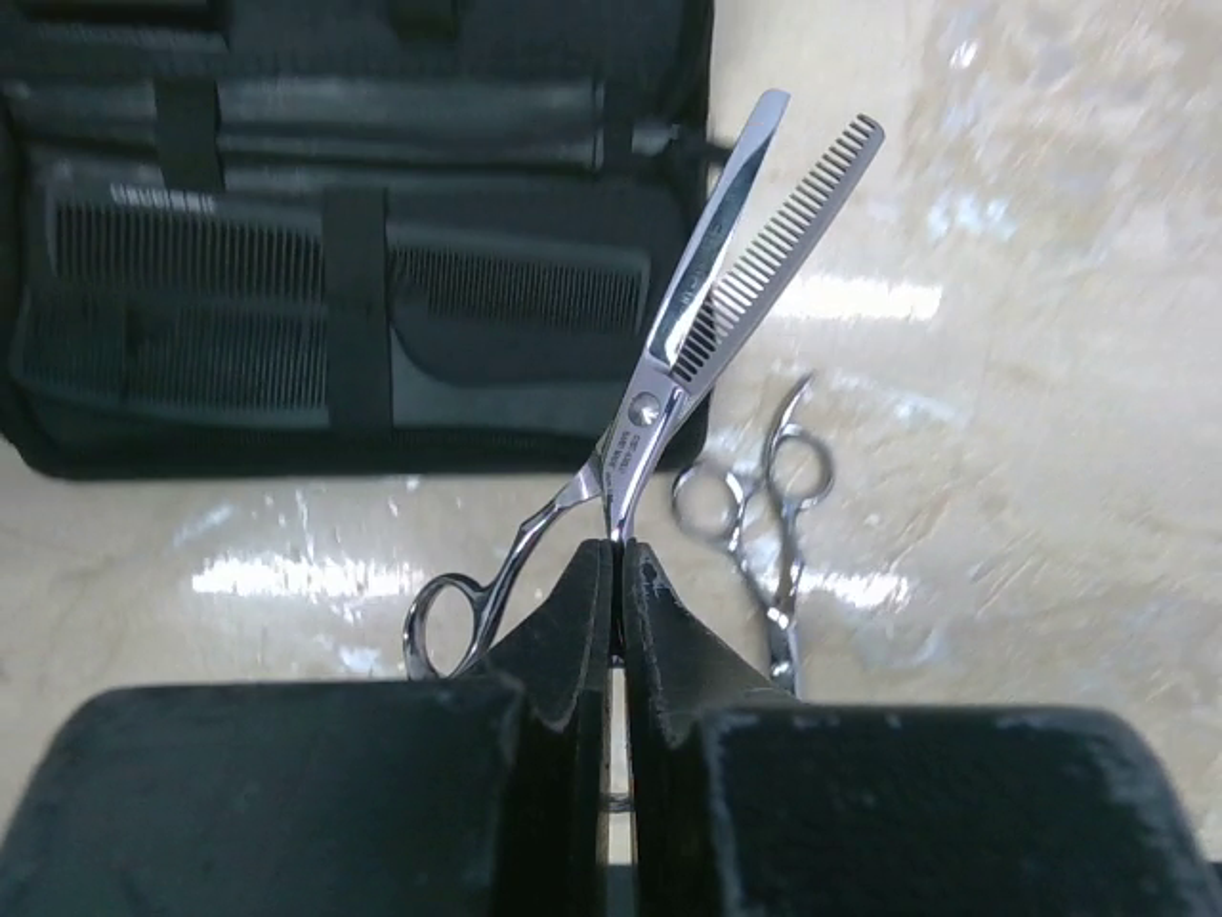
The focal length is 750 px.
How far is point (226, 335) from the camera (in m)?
0.23
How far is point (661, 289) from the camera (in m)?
0.23
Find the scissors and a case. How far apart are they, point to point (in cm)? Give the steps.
Scissors: pixel (791, 497), depth: about 25.0 cm
Case: pixel (319, 237), depth: about 22.8 cm
Difference in the image plane: about 16.9 cm
Depth difference = 25.0 - 22.8 = 2.2 cm
Distance = sqrt(difference in the image plane^2 + depth difference^2) = sqrt(16.9^2 + 2.2^2) = 17.0 cm
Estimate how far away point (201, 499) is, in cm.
24.4
